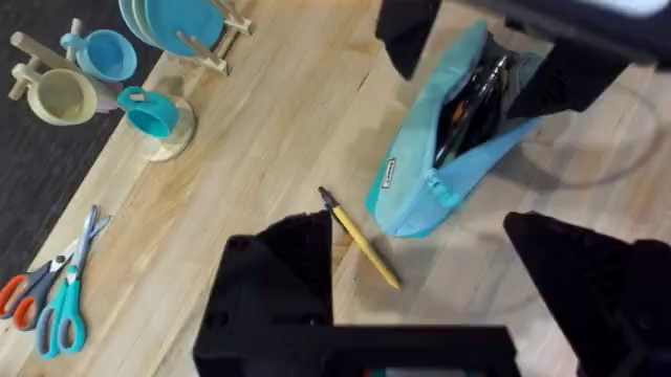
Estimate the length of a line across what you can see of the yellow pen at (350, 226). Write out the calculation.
True size ~ 14.7 cm
Edges: (319, 187), (398, 287)
Apparent size = sqrt((398 - 319)**2 + (287 - 187)**2) = 127 px
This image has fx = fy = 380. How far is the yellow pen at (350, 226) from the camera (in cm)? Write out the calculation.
Distance from the camera = focal length * true size / apparent size = 380 * 14.7 / 127 = 44.0 cm
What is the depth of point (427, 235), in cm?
41.8
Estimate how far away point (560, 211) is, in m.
0.390
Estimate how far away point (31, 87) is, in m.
0.368
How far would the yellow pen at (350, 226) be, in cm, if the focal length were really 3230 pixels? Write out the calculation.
Distance from the camera = focal length * true size / apparent size = 3230 * 14.7 / 127 = 373.9 cm
